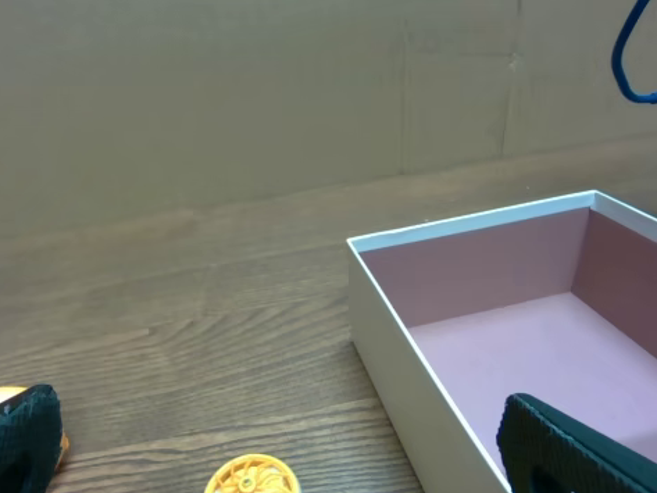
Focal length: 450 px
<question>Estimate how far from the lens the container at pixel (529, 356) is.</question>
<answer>33.0cm</answer>
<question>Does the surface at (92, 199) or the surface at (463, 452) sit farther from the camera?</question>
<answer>The surface at (92, 199)</answer>
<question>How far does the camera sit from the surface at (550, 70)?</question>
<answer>61.0cm</answer>
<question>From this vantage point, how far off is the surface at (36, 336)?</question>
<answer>38.3cm</answer>
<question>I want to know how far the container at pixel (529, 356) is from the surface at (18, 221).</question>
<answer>60.2cm</answer>
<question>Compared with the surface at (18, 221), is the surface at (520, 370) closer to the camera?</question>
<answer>Yes</answer>
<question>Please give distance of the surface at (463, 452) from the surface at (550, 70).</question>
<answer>57.2cm</answer>
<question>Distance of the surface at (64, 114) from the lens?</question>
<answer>50.3cm</answer>
